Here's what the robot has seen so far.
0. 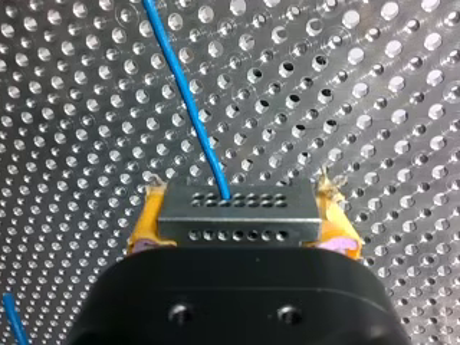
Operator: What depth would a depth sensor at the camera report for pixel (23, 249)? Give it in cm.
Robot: 41.4 cm.
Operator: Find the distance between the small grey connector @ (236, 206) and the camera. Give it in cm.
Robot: 11.6 cm.
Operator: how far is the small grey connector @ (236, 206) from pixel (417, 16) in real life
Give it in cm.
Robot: 17.1 cm.
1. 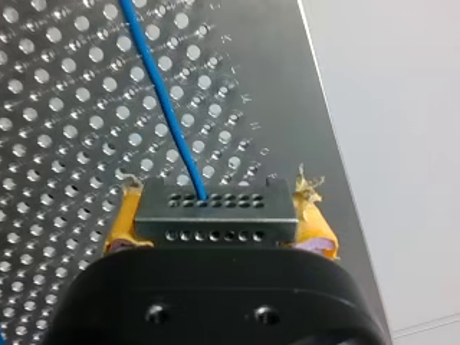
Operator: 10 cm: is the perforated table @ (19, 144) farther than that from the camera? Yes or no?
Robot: Yes.
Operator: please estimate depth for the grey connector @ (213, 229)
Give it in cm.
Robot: 11.2 cm.
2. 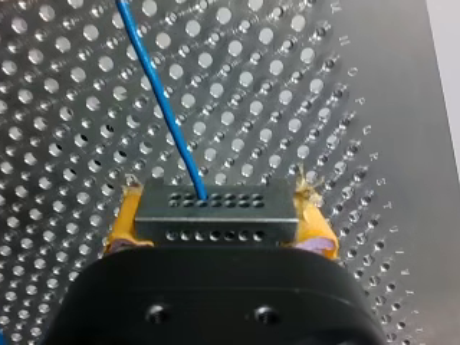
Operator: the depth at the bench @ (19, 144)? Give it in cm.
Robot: 29.6 cm.
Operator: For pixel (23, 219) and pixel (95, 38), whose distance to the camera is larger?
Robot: Pixel (23, 219).
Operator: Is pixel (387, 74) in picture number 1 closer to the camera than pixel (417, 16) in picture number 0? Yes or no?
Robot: No.
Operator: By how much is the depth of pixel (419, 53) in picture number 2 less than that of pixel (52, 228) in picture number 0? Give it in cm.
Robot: 11.6 cm.
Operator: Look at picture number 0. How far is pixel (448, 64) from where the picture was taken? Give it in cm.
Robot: 23.3 cm.
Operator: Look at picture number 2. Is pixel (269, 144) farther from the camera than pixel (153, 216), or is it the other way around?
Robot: Pixel (269, 144).
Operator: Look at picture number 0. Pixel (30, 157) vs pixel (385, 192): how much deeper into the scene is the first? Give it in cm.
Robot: 6.5 cm.
